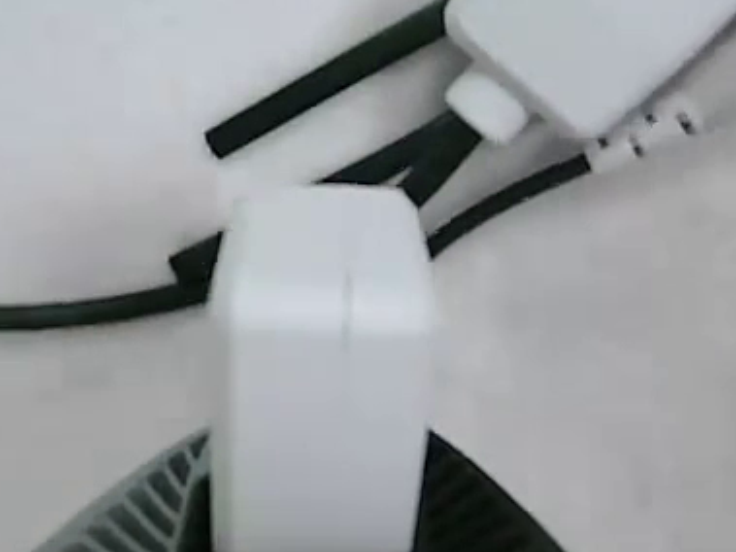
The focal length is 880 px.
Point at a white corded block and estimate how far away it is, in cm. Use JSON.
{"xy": [321, 308], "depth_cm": 8.9}
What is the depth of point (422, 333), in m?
0.089
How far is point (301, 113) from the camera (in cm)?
12.2
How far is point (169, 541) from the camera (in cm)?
10.1
